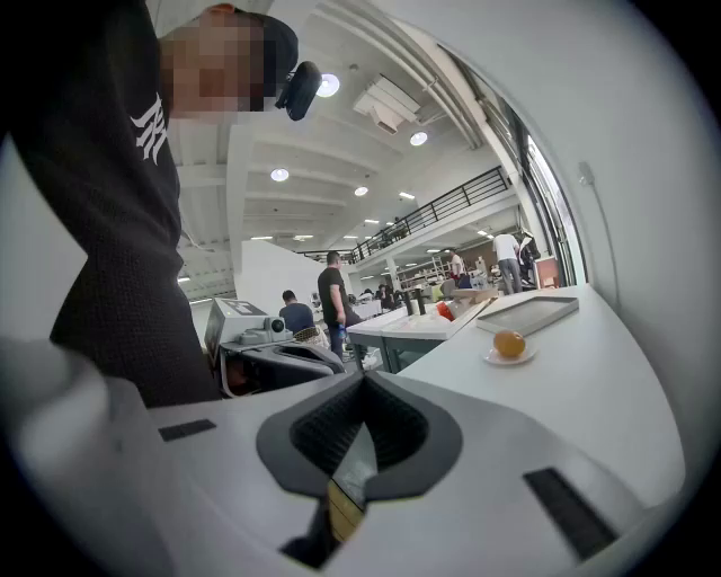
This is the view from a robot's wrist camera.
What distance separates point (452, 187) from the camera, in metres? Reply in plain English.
Point (452, 187) has a depth from the camera of 5.329 metres.
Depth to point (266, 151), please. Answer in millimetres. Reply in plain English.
The range from the camera to point (266, 151) is 3831 millimetres.
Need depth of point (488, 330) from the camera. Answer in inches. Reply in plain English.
The camera sees point (488, 330) at a depth of 23.0 inches.
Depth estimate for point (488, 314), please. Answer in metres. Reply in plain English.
In camera coordinates, point (488, 314) has a depth of 0.678 metres.
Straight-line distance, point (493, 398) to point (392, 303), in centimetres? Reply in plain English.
Going straight from point (493, 398) to point (392, 303) covers 585.1 centimetres.
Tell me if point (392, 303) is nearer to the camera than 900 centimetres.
yes
